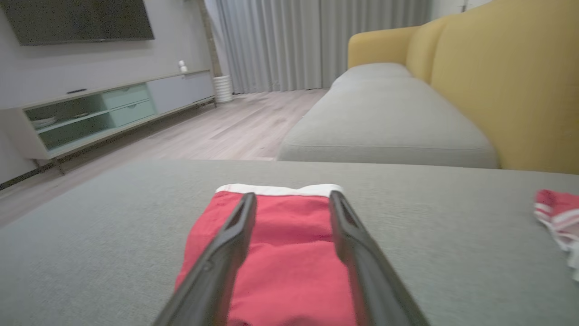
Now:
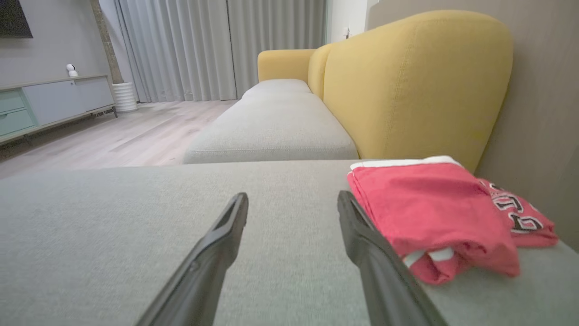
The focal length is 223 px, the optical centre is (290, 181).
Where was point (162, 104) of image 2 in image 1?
[253, 95]
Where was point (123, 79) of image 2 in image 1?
[222, 73]
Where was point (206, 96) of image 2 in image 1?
[292, 86]
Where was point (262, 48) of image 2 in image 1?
[353, 31]
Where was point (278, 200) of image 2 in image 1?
[424, 229]
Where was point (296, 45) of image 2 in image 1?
[392, 25]
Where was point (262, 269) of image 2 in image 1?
out of view
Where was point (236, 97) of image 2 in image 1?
[321, 85]
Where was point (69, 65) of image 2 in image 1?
[181, 61]
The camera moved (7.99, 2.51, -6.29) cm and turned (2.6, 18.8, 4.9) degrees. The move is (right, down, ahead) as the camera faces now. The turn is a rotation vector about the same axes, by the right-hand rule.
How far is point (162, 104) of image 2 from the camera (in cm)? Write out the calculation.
Match in image 1: (253, 95)
Lens distortion: small
Corrected for the turn = (253, 95) rotated by (-2.6, -18.8, -4.9) degrees = (164, 104)
Parallax in x = 164 - 162 = 2 px, too small to triangulate
Depth by eye ≈ 350.9 cm
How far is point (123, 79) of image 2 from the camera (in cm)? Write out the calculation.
Match in image 1: (222, 73)
Lens distortion: small
Corrected for the turn = (222, 73) rotated by (-2.6, -18.8, -4.9) degrees = (121, 77)
Parallax in x = 121 - 123 = -2 px, too small to triangulate
Depth by eye ≈ 311.7 cm
